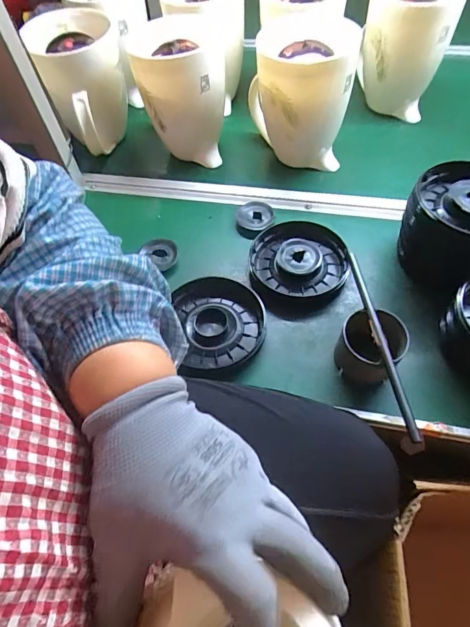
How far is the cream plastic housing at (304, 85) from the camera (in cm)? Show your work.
Edges: (304, 17), (304, 168)
Physical size ~ 23.7 cm
Apparent size = 168 - 17 = 151 px
Focal length ~ 390 px
Distance from the camera = focal length * physical size / apparent size = 390 * 23.7 / 151 = 61.2 cm
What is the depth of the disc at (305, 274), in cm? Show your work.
Edges: (248, 268), (350, 268)
Physical size ~ 14.3 cm
Apparent size = 350 - 248 = 102 px
Distance from the camera = focal length * physical size / apparent size = 390 * 14.3 / 102 = 54.7 cm
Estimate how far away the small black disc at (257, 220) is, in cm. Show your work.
Edges: (235, 220), (273, 220)
Physical size ~ 5.9 cm
Apparent size = 273 - 235 = 38 px
Distance from the camera = focal length * physical size / apparent size = 390 * 5.9 / 38 = 60.6 cm
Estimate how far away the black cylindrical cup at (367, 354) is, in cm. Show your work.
Edges: (334, 347), (409, 347)
Physical size ~ 8.9 cm
Apparent size = 409 - 334 = 75 px
Distance from the camera = focal length * physical size / apparent size = 390 * 8.9 / 75 = 46.3 cm
